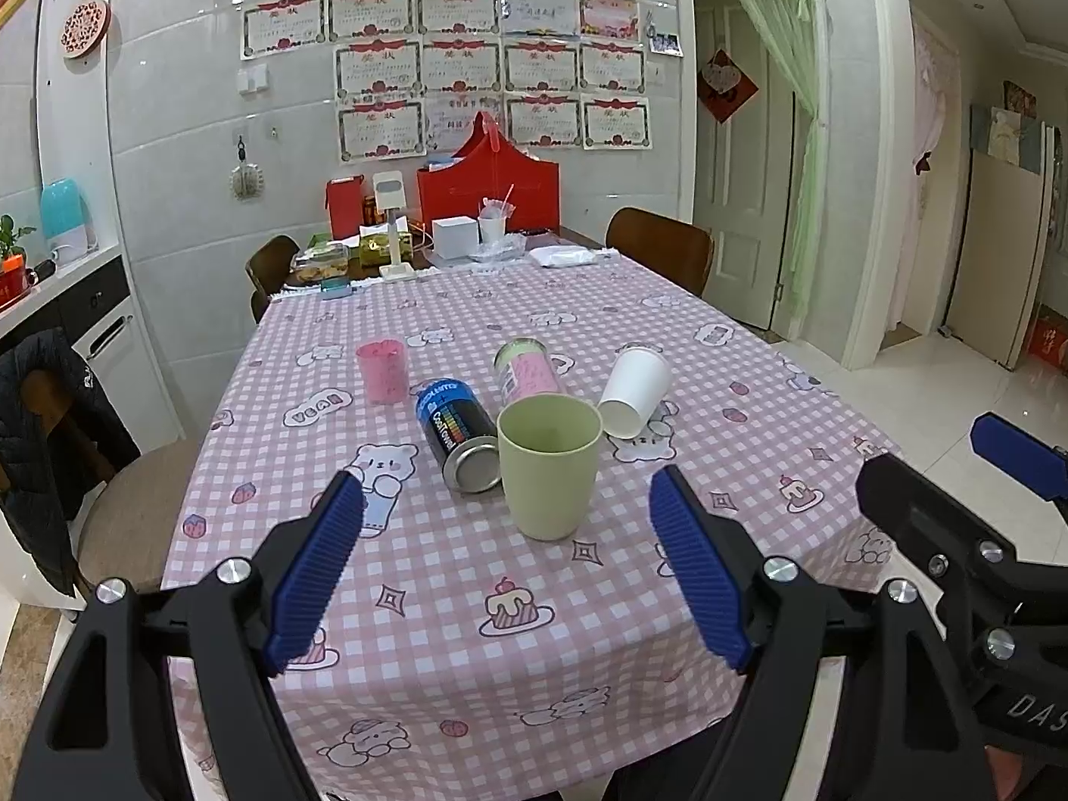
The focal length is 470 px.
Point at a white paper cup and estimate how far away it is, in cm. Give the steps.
Position in the image: (641, 378)
Opposite edges: (608, 381), (657, 405)
Apparent span = √((657 - 608)² + (405 - 381)²) = 55 px
Actual span ≈ 6.0 cm
Depth = focal length × actual span / apparent span = 470 × 6.0 / 55 = 51.3 cm
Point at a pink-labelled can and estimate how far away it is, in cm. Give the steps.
Position in the image: (523, 364)
Opposite edges: (496, 375), (551, 362)
Apparent span = √((551 - 496)² + (375 - 362)²) = 57 px
Actual span ≈ 6.3 cm
Depth = focal length × actual span / apparent span = 470 × 6.3 / 57 = 51.9 cm
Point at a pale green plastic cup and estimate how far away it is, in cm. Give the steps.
Position in the image: (548, 433)
Opposite edges: (549, 394), (549, 540)
Apparent span = 540 - 394 = 146 px
Actual span ≈ 12.2 cm
Depth = focal length × actual span / apparent span = 470 × 12.2 / 146 = 39.3 cm
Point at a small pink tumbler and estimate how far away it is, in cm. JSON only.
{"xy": [384, 357], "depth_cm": 53.1}
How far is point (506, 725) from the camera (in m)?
0.311
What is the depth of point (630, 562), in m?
0.342
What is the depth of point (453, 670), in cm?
26.1
